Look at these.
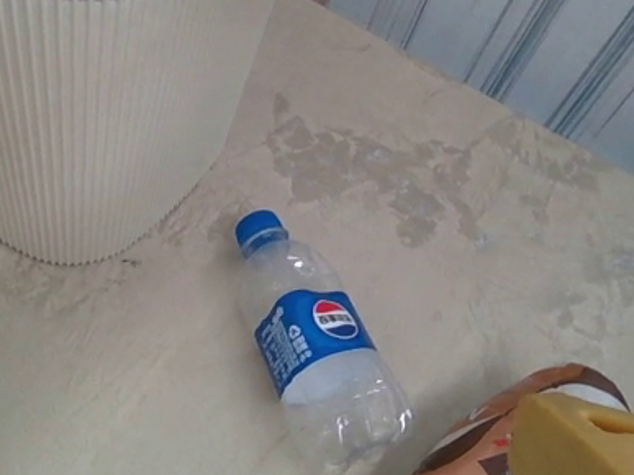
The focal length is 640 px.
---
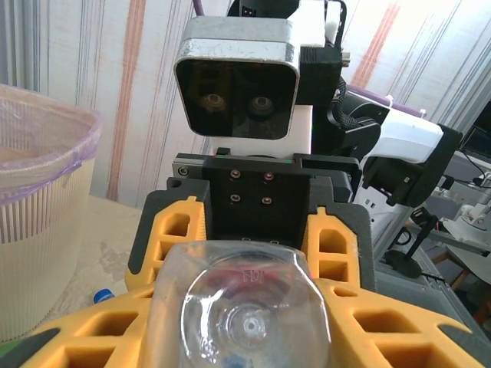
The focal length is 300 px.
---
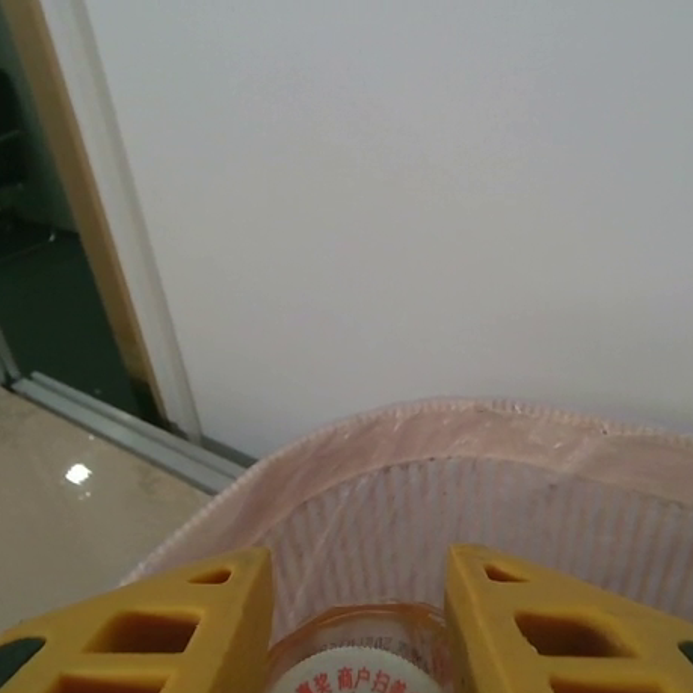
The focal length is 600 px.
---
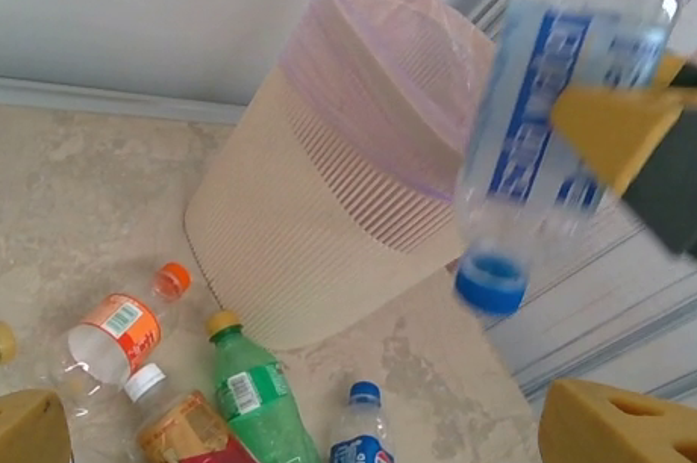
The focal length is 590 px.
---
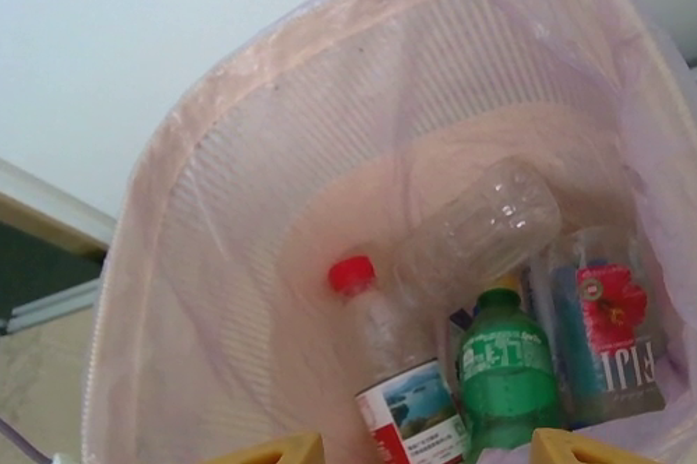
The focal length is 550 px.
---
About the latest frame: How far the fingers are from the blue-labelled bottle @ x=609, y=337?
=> It measures 25.3 centimeters.
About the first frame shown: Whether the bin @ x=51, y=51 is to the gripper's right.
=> nope
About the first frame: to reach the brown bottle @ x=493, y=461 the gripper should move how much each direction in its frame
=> 12.2 centimeters to the right, 18.1 centimeters down and 15.3 centimeters forward to reach the brown bottle @ x=493, y=461.
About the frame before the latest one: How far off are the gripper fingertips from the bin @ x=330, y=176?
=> Close to 36.9 centimeters.
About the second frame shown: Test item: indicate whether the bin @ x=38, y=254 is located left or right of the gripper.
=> Left, no doubt.
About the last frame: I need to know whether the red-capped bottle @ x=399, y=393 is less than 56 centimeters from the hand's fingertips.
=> yep
